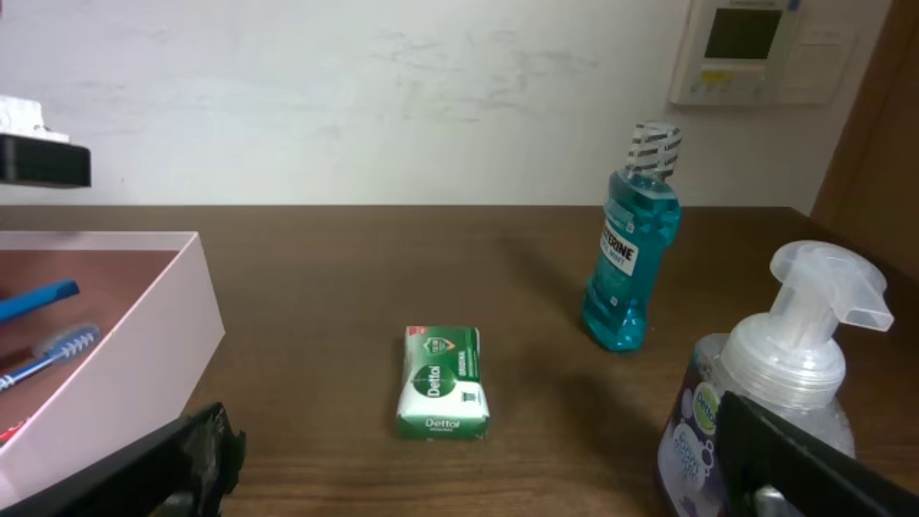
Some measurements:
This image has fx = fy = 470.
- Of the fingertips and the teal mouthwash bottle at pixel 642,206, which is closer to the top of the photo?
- The teal mouthwash bottle at pixel 642,206 is nearer the top of the photo than the fingertips.
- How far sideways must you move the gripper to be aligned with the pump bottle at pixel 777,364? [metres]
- 0.13 m to the right, approximately.
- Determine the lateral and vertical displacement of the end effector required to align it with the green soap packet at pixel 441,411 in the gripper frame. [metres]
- Move 0.01 m to the left and 0.13 m down.
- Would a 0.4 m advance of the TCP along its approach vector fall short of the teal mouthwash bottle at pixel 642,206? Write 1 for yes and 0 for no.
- 0
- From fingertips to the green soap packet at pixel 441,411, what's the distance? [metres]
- Something like 0.20 m.
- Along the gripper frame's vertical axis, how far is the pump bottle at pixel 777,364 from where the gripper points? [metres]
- In the tool frame, the vertical correction needed to align with the pump bottle at pixel 777,364 is 0.05 m down.
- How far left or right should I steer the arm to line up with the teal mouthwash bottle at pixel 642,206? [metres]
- Something like 0.13 m to the right.
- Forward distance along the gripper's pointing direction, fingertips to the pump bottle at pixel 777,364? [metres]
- 0.09 m or so.
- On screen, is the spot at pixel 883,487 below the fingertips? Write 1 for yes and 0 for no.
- 1.
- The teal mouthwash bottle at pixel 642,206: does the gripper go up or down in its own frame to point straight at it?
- It's down.
